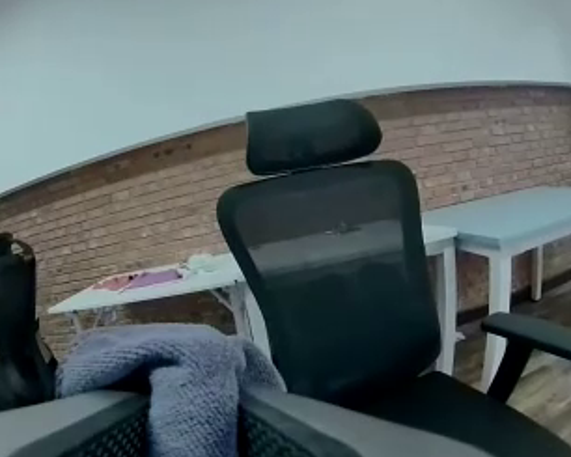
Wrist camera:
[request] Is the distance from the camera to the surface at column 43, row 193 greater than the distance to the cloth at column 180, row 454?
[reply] Yes.
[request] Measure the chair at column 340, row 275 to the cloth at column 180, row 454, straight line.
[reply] Approx. 57.8 cm.
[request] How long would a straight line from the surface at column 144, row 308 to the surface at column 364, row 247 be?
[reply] Approx. 128.9 cm.
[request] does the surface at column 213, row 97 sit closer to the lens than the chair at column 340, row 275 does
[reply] No.
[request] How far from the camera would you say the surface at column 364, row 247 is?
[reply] Approx. 66.1 cm.
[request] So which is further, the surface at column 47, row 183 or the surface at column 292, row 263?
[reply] The surface at column 47, row 183.
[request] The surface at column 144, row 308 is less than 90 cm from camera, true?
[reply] No.
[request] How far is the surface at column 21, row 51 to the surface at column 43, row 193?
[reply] Approx. 91.0 cm.
